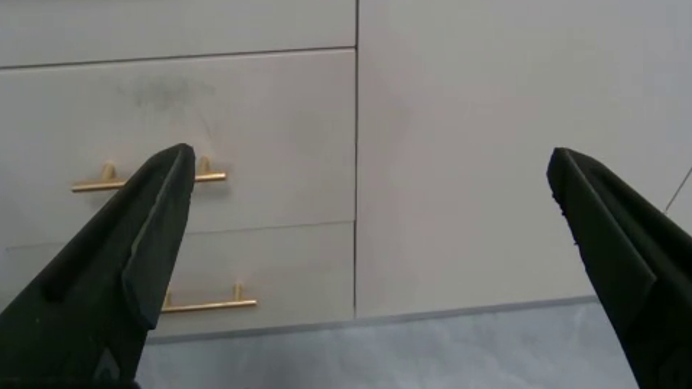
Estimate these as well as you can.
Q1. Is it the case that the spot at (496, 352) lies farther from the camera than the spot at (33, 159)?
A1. yes

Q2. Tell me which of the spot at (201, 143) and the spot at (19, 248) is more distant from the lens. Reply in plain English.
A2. It's the spot at (19, 248).

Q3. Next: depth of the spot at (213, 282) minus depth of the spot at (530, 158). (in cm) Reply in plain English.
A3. 9.7 cm farther.

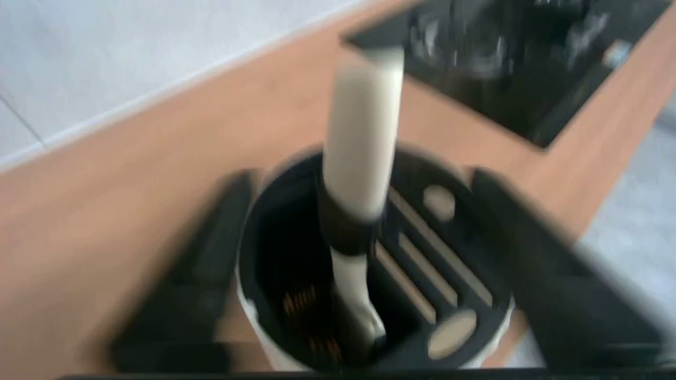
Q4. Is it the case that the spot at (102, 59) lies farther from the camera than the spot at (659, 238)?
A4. no

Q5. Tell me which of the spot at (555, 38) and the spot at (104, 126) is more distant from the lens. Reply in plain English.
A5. It's the spot at (555, 38).

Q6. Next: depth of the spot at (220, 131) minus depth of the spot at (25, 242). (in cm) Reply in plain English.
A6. 11.6 cm farther.

